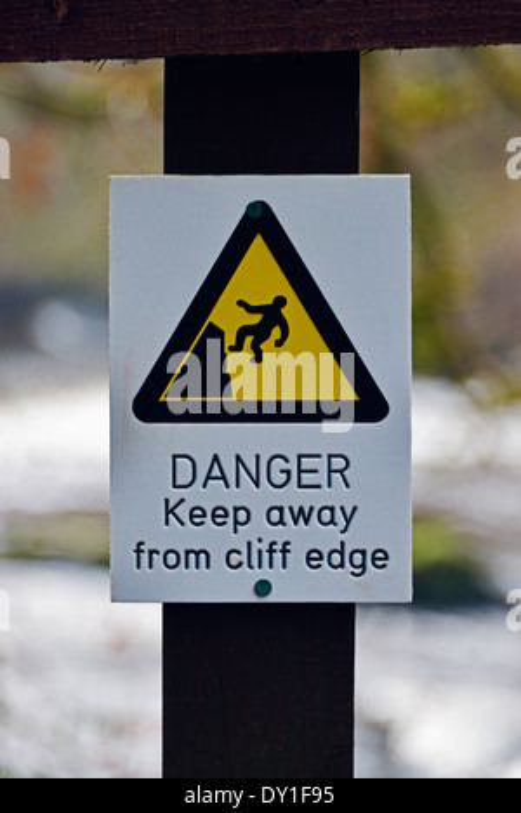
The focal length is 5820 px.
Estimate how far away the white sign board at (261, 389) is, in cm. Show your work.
Endpoints: (266, 174), (266, 602)
Actual span ≈ 20.6 cm
Span in pixels = 602 − 174 = 428 px
Depth = focal length × actual span ÷ span in pixels = 5820 × 20.6 ÷ 428 = 280.1 cm
